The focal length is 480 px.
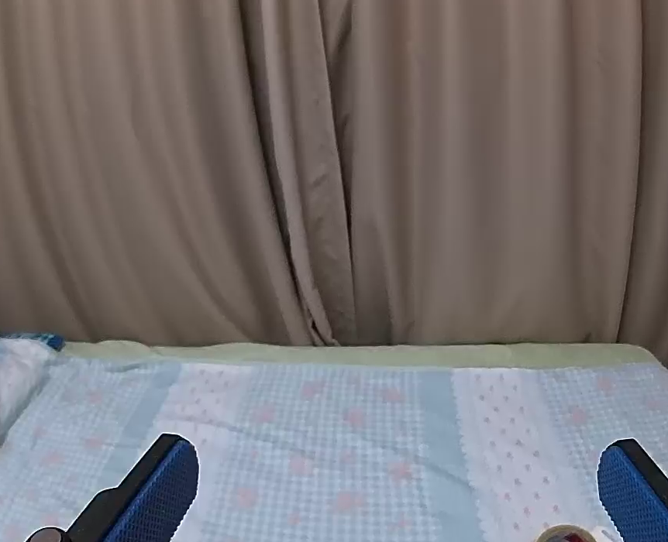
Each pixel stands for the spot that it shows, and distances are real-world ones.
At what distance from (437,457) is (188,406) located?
0.533 meters

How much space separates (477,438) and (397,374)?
0.865 feet

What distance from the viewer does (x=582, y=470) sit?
707mm

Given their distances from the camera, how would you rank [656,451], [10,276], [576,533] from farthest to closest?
[10,276], [656,451], [576,533]

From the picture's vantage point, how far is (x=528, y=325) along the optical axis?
1.003m

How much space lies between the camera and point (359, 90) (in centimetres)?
93.2

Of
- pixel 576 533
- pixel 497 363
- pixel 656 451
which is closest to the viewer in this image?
pixel 576 533

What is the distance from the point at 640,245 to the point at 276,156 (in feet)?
2.719

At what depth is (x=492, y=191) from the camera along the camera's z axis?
0.940 metres

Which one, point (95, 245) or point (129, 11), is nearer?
point (129, 11)

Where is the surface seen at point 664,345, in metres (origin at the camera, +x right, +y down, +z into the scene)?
(0.824, 0.175, 0.990)

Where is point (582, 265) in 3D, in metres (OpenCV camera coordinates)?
(0.546, -0.020, 0.966)

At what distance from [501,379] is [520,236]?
31.6 centimetres

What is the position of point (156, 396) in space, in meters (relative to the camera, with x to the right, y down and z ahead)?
(-0.411, 0.273, 1.017)

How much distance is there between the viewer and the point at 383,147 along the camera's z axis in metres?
0.961

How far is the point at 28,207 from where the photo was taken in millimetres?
1095

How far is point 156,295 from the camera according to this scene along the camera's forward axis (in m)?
1.137

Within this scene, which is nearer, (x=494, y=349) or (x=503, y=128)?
(x=503, y=128)

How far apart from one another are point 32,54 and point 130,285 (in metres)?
0.669

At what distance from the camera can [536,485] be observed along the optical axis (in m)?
0.697

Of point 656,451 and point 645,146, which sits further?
point 645,146

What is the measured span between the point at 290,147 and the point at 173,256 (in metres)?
0.375

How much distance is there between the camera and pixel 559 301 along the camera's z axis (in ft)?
3.222
